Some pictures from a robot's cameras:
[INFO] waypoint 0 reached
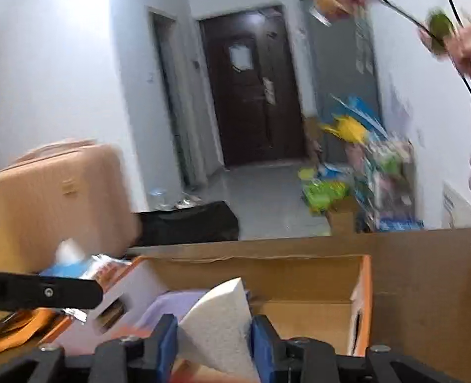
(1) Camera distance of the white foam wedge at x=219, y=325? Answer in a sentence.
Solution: The white foam wedge at x=219, y=325 appears at a camera distance of 13.4 cm.
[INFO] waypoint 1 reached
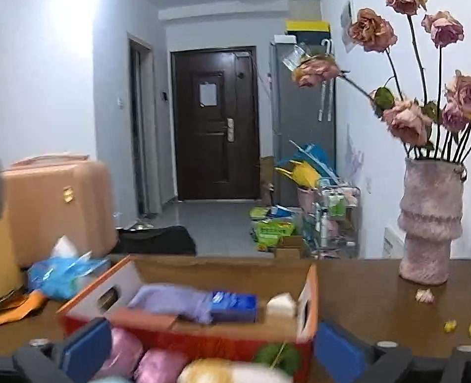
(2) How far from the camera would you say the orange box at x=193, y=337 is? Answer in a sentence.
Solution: The orange box at x=193, y=337 is at a depth of 38.8 cm.
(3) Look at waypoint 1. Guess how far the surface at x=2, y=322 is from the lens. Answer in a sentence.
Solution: From the look of it, the surface at x=2, y=322 is 50.5 cm from the camera.
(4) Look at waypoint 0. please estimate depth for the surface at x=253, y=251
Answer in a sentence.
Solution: The surface at x=253, y=251 appears at a camera distance of 64.6 cm.
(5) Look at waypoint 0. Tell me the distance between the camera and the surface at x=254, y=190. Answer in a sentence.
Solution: Relative to the camera, the surface at x=254, y=190 sits at a depth of 382.8 cm.
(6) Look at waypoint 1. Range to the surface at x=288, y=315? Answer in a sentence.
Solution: The camera depth at the surface at x=288, y=315 is 54.0 cm.
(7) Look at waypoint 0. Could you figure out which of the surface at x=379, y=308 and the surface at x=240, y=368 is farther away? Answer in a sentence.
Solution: Out of the surface at x=379, y=308 and the surface at x=240, y=368, the one further from the camera is the surface at x=379, y=308.
